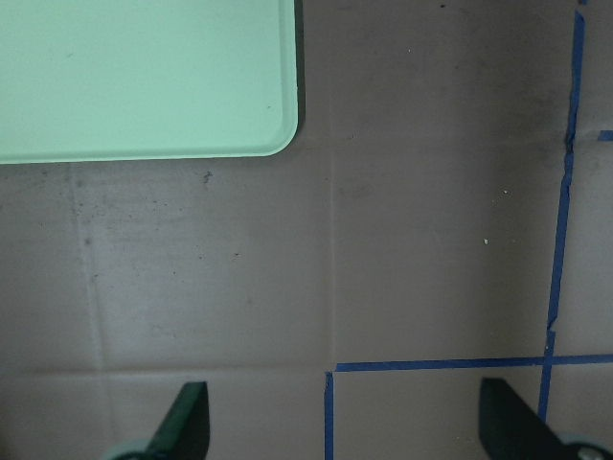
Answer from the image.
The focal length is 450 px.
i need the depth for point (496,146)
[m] About 0.425 meters from the camera.
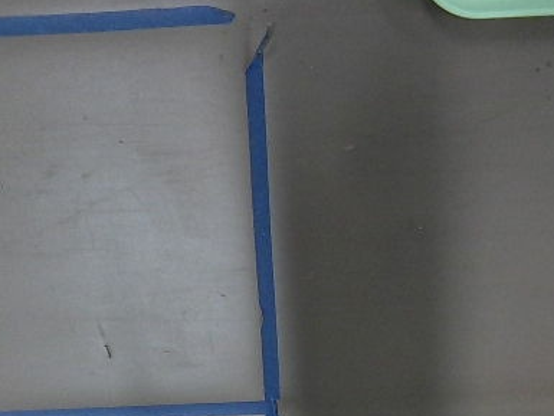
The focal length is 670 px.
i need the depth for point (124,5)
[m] About 0.373 meters from the camera.
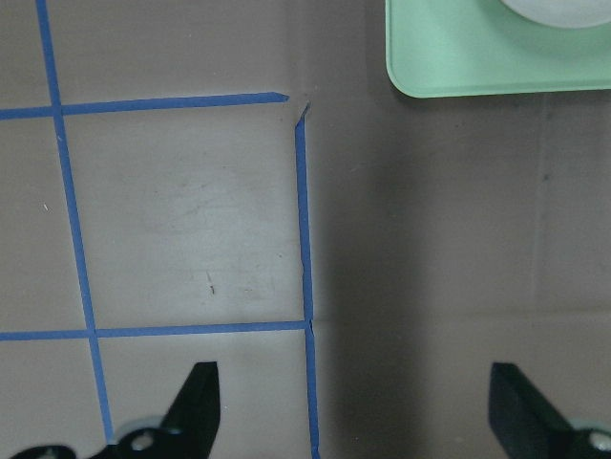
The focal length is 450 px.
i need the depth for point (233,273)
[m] About 0.478 meters from the camera.
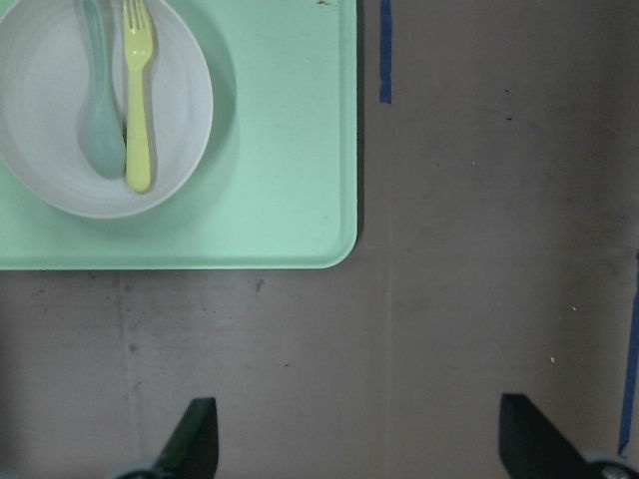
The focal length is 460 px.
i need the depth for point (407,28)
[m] About 0.392 meters from the camera.
